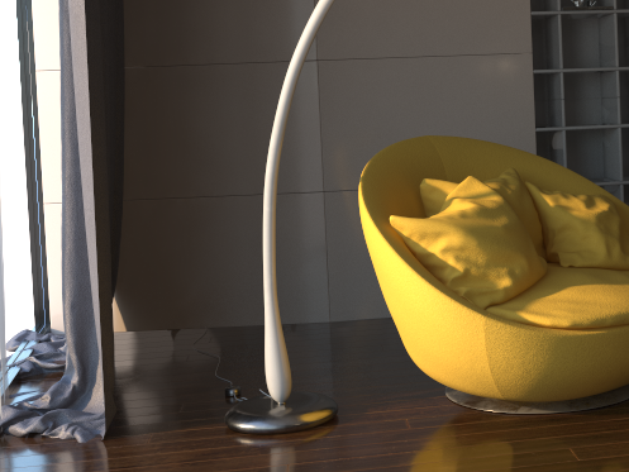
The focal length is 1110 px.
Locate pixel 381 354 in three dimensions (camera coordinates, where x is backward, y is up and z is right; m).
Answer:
(-5.20, -0.54, 0.31)

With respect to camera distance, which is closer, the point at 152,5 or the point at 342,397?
the point at 342,397

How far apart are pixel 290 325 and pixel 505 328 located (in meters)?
2.50

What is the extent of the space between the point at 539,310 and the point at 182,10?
9.79 feet

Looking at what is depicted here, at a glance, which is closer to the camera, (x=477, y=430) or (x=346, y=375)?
(x=477, y=430)

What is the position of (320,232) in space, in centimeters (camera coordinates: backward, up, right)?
(-604, 2, 4)

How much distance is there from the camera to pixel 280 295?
6115 mm

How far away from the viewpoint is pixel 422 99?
5964mm

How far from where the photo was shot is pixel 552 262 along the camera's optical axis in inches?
180

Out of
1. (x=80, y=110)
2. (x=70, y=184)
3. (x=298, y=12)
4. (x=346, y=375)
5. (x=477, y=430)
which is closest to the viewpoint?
(x=477, y=430)

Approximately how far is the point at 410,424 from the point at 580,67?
304 centimetres

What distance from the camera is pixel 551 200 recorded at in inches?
178

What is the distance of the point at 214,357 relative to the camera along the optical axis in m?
5.45

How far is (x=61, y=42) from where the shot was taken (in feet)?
14.6

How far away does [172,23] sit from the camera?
6.03 m

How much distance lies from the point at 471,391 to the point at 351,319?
2179 mm

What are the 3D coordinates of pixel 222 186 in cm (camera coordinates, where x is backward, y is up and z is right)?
(-610, 27, -47)

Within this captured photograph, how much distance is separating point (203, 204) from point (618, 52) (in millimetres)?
2390

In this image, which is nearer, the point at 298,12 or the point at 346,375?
the point at 346,375

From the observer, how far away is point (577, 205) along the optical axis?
4.54 meters

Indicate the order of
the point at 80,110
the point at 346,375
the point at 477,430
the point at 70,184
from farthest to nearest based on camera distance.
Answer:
the point at 346,375
the point at 70,184
the point at 80,110
the point at 477,430

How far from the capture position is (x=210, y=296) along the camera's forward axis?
243 inches

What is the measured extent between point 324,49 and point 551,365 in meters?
2.72
